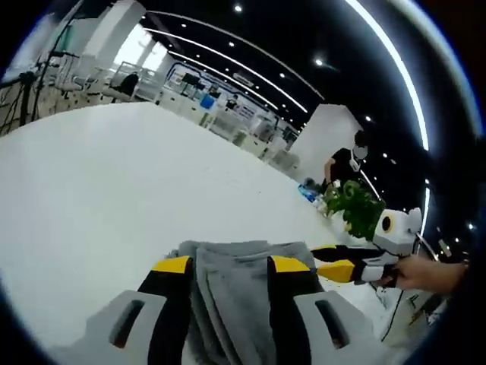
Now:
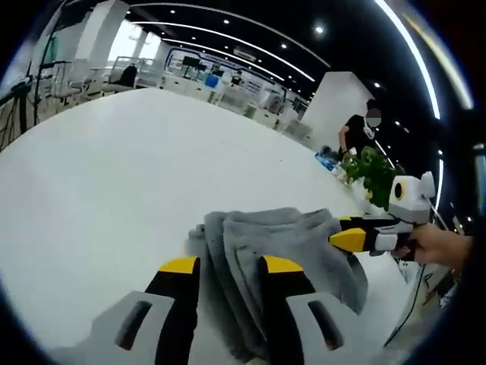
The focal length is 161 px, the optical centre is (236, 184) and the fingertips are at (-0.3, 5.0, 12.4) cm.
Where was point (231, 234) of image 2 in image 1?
[202, 261]
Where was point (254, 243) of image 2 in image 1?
[223, 271]
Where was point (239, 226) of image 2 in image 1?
[209, 255]
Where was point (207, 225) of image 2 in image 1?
[181, 251]
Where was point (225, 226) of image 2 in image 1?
[197, 253]
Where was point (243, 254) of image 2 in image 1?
[214, 278]
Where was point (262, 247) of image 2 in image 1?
[231, 274]
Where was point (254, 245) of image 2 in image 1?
[223, 272]
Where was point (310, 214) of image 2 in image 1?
[283, 246]
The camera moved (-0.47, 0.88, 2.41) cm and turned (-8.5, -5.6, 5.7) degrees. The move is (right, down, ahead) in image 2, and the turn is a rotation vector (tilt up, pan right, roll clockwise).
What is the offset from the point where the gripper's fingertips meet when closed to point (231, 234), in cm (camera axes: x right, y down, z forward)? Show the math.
Same point in image 1: (202, 261)
Lens distortion: small
With the camera's turn undone = (202, 261) rotated by (8.5, 5.6, -5.7) degrees = (226, 235)
Disparity in x = 226 - 231 = -5 px, too small to triangulate
Depth ≈ 13.6 cm
Right of the camera = (x - centre x) * depth / focal length = (231 - 236) * 13.6 / 161 = -0.4 cm
Down from the camera = (y - centre y) * depth / focal length = (234 - 184) * 13.6 / 161 = 4.2 cm
Offset = (right, down, depth) - fingertips = (-0.4, 4.2, 13.6) - (-0.3, 5.0, 12.4) = (-0.1, -0.8, 1.2) cm
If I closed now, would that point be between the fingertips? maybe
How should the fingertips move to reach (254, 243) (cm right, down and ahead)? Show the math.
Same point in image 1: (223, 271)
Lens distortion: too large to triangulate
Depth ≈ 13.5 cm
Right of the camera ≈ 1.6 cm
Down from the camera ≈ 5.2 cm
Offset = (right, down, depth) - fingertips = (1.6, 5.2, 13.5) - (-0.3, 5.0, 12.4) = (1.9, 0.2, 1.1) cm
If I closed now, would that point be between the fingertips? maybe
